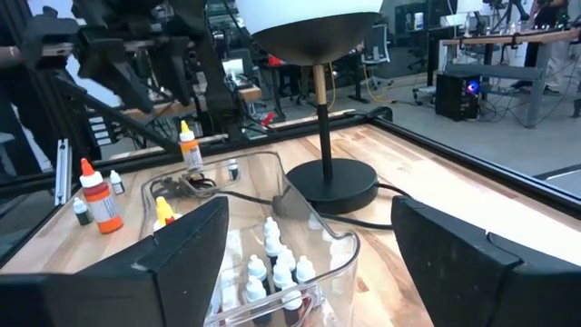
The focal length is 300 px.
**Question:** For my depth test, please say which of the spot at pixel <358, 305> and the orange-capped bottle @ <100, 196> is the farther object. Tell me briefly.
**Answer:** The orange-capped bottle @ <100, 196> is farther.

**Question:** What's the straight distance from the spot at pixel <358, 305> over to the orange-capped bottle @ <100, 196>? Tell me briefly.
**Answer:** Around 39.7 cm.

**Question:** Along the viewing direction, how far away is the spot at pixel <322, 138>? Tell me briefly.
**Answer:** It's roughly 45.8 cm from the lens.

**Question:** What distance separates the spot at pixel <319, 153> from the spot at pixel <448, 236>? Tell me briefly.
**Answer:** It's about 57.3 cm.

